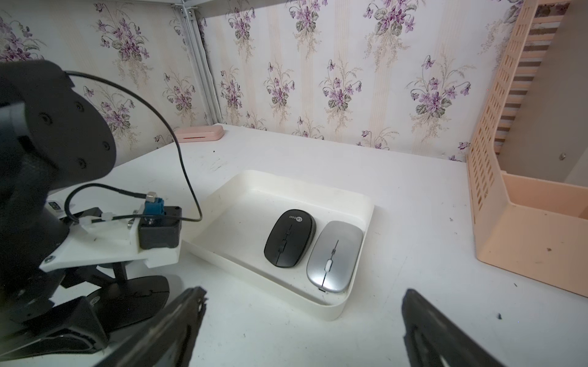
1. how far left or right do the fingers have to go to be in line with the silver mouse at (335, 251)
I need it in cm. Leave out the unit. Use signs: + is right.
5.2
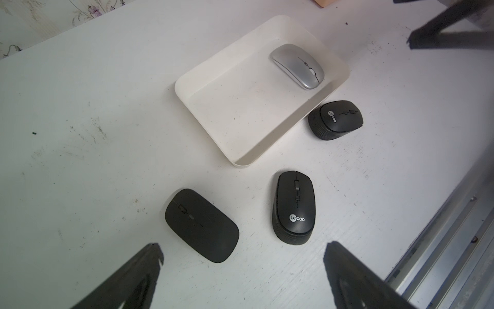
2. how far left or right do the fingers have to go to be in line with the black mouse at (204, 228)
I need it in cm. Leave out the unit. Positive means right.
-5.5
